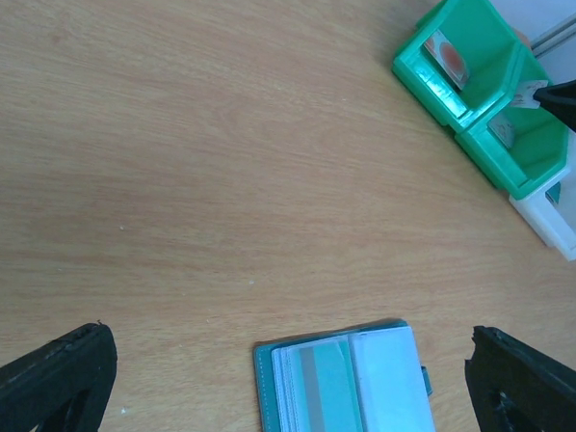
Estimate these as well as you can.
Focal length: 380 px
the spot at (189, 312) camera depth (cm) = 25
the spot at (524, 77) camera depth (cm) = 52
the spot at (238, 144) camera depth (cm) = 32
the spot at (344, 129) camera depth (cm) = 39
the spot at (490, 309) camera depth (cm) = 42
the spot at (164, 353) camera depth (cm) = 24
